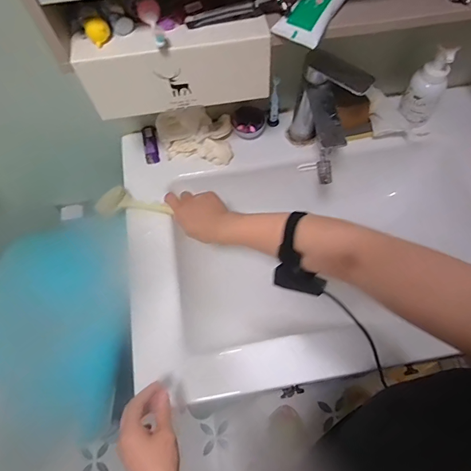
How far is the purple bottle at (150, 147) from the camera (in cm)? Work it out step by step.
Endpoints: (147, 125), (153, 163)
Physical size: about 7.4 cm
Apparent size = sqrt((153 - 147)^2 + (163 - 125)^2) = 38 px
Focal length: about 390 px
Depth = focal length * physical size / apparent size = 390 * 7.4 / 38 = 75.9 cm
